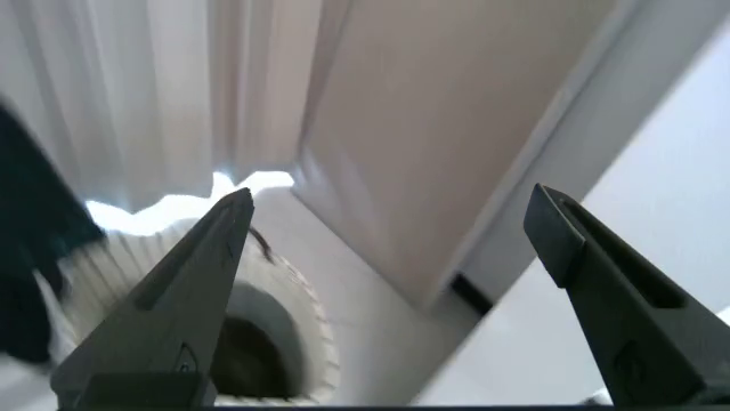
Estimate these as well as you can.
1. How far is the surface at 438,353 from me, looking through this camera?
Roughly 128.6 cm.
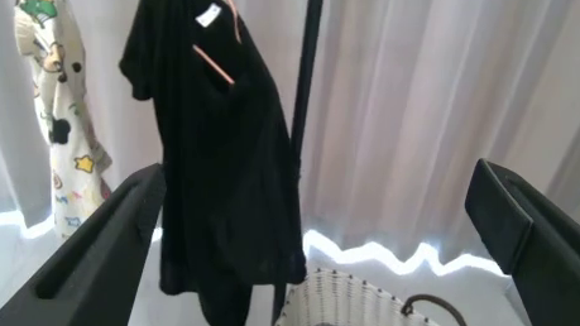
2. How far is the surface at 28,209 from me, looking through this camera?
Roughly 137.5 cm.
